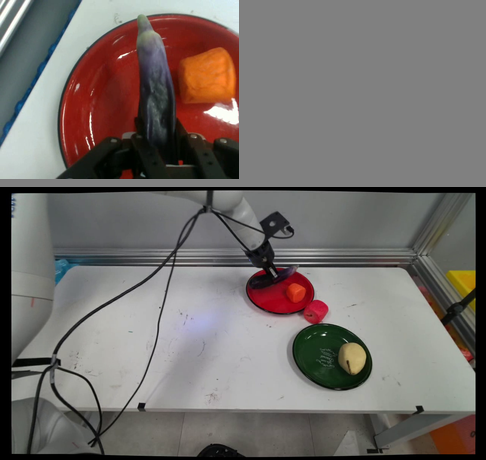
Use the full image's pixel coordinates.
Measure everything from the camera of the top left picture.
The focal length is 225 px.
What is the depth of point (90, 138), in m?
0.269
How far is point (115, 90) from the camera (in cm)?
28.5
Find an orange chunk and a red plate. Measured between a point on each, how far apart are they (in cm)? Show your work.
Orange chunk: at (207, 76), depth ≈ 23.0 cm
Red plate: at (97, 104), depth ≈ 28.0 cm
Gap in the image plane ≈ 12.0 cm
Depth gap = 28.0 - 23.0 = 5.0 cm
Total distance = √(gap in the image plane² + depth gap²) = √(12.0² + 5.0²) = 13.0 cm
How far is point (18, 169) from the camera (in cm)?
27.3
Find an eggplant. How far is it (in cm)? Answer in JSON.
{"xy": [155, 93], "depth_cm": 15.2}
